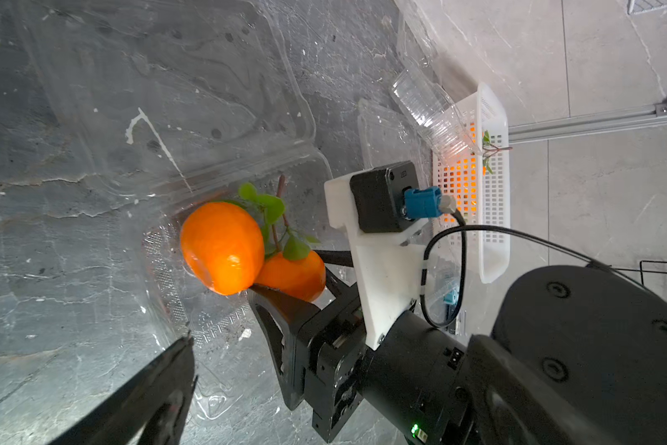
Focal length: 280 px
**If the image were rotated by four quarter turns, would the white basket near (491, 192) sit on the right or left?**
Right.

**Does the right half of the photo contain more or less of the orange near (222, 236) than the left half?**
Less.

